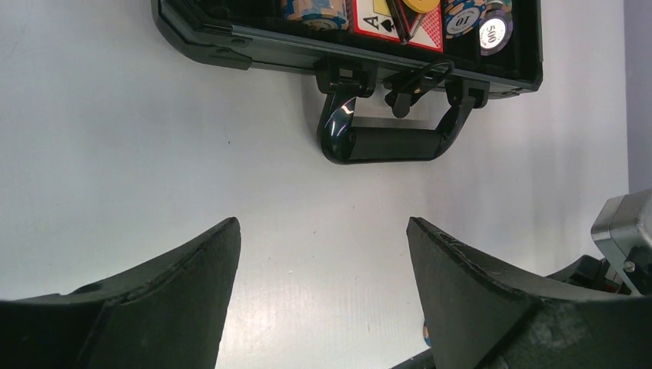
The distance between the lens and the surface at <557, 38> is 435 mm.
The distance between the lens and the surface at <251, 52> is 171 mm.
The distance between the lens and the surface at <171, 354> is 84 mm.
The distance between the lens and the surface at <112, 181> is 164 mm.
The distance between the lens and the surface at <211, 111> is 191 mm.
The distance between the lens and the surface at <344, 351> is 242 mm.
